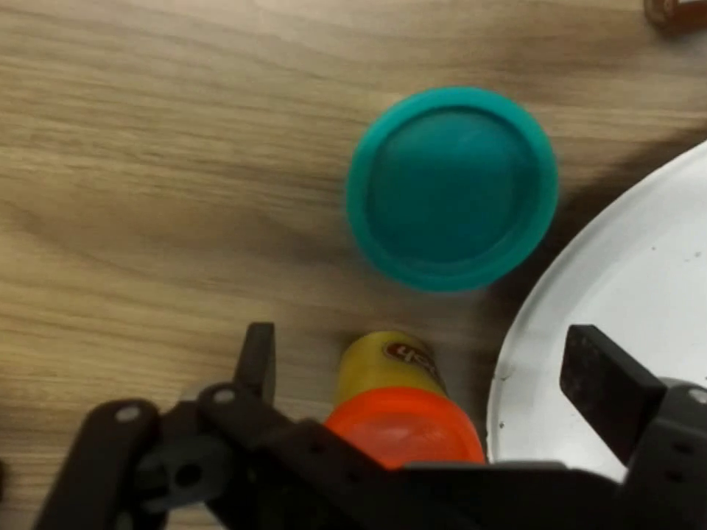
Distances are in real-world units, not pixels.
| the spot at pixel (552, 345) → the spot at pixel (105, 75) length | 176 mm. |
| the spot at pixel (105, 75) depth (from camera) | 173 mm. |
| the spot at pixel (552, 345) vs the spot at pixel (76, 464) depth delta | 101 mm. |
